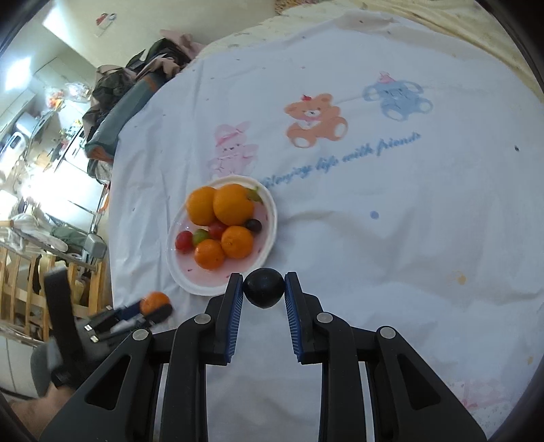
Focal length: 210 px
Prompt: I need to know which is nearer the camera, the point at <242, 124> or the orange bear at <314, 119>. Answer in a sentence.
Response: When the point at <242, 124> and the orange bear at <314, 119> are compared by distance to the camera, the closer is the orange bear at <314, 119>.

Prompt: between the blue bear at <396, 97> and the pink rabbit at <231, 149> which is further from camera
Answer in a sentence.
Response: Ranking the blue bear at <396, 97> and the pink rabbit at <231, 149> by depth, the farther comes out as the pink rabbit.

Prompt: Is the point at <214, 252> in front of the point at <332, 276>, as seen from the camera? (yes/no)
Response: no

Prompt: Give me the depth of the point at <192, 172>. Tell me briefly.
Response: The point at <192, 172> is at a depth of 40.8 centimetres.

